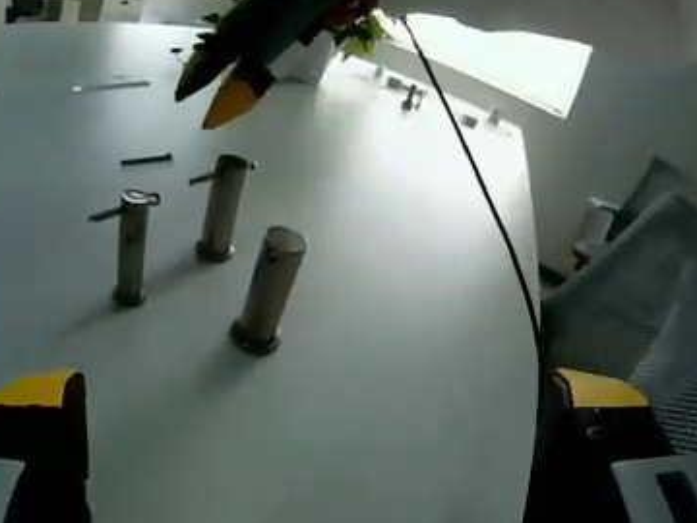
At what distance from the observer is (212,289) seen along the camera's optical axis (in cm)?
23.1

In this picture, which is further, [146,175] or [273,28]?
[146,175]

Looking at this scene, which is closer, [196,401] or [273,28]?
[196,401]

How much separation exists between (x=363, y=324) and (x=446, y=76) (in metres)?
2.344

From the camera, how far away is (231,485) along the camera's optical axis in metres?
0.143

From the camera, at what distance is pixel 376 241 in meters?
0.351

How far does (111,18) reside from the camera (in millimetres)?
2344

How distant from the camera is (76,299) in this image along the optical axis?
0.181m

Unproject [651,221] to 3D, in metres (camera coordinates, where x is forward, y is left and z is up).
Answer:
(0.288, -0.267, 0.023)

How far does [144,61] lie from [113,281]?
0.611 meters

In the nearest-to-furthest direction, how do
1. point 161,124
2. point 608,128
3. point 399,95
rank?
1. point 161,124
2. point 399,95
3. point 608,128

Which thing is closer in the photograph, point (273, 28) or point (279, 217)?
point (273, 28)

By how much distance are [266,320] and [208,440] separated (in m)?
0.065

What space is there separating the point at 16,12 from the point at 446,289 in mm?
4397

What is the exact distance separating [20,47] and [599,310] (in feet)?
3.005

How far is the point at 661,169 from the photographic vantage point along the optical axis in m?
1.494

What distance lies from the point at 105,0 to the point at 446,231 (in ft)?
10.586

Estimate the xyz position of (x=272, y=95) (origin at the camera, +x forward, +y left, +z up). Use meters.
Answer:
(0.660, 0.131, 0.286)

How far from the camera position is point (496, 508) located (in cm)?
16.9

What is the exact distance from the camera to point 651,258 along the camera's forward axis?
0.275m

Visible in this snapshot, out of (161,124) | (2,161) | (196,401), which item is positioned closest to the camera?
(196,401)

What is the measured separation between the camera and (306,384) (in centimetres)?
20.2

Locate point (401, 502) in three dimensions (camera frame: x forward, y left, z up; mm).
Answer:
(161, -26, -109)
